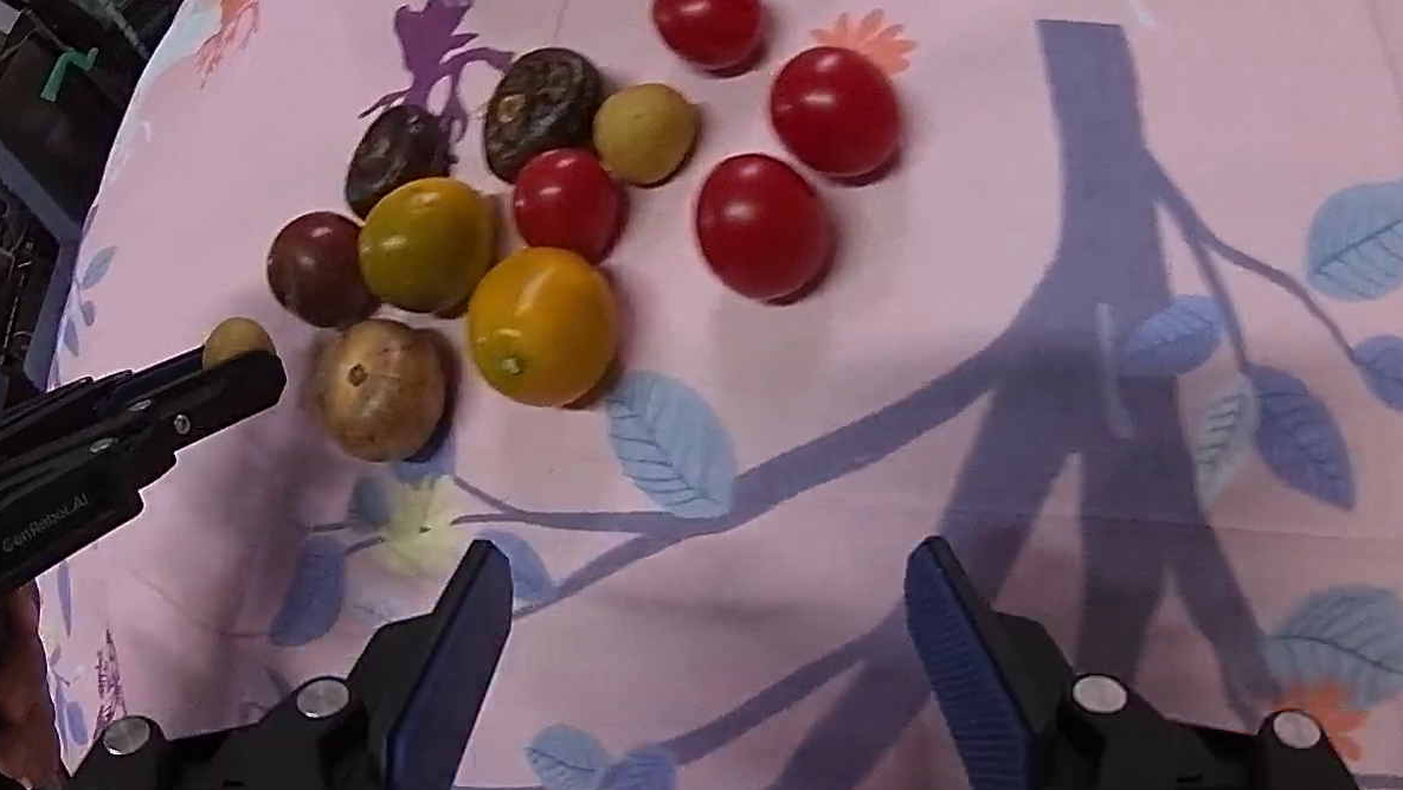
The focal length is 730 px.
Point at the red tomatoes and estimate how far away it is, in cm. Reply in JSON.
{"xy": [761, 223], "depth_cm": 15.2}
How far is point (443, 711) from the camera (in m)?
0.082
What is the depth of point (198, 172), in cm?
33.2
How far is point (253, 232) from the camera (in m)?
0.285
